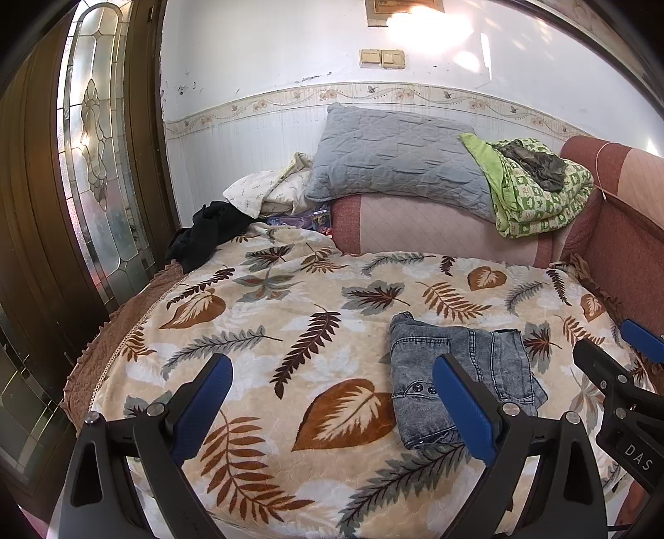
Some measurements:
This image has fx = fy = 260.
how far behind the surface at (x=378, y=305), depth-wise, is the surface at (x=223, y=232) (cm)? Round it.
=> about 25 centimeters
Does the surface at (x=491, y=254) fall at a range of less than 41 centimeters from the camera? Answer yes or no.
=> no
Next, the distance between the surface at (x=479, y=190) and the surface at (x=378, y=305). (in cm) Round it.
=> about 48 centimeters
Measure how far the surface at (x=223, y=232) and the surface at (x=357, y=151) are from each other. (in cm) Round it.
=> about 51 centimeters
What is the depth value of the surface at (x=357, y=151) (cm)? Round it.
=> about 70 centimeters
